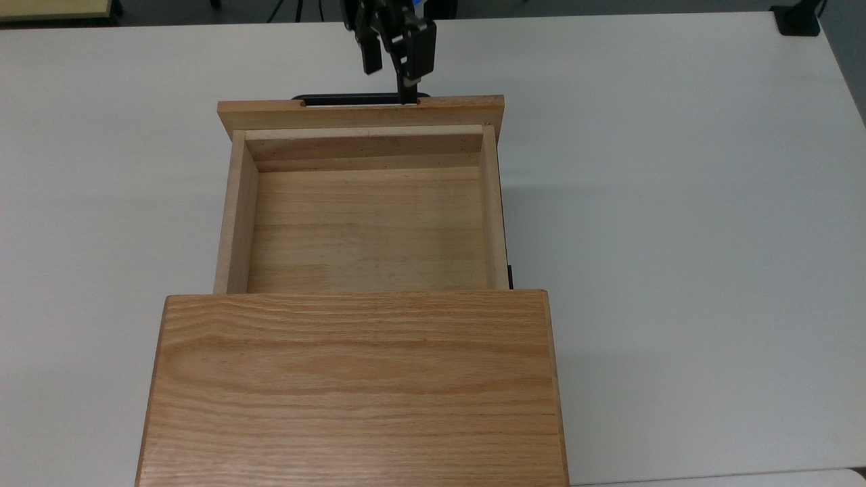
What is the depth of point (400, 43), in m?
0.61
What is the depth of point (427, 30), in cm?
56.8
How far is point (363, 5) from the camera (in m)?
0.60
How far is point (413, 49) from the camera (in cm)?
57.4
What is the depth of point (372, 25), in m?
0.62
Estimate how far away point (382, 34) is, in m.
0.60
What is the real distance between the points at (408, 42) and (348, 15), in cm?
11.9
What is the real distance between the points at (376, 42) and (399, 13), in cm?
10.1
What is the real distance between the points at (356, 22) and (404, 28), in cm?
6.4
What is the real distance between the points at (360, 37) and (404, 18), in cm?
9.2
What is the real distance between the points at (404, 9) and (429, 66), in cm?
5.9
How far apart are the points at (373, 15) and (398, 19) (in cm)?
3.2
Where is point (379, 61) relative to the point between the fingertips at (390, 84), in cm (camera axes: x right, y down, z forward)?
-1.4, -2.9, 1.1
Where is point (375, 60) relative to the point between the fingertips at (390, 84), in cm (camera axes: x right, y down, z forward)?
-1.8, -2.9, 0.6
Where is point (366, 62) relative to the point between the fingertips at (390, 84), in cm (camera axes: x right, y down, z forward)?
-2.7, -2.5, 0.0
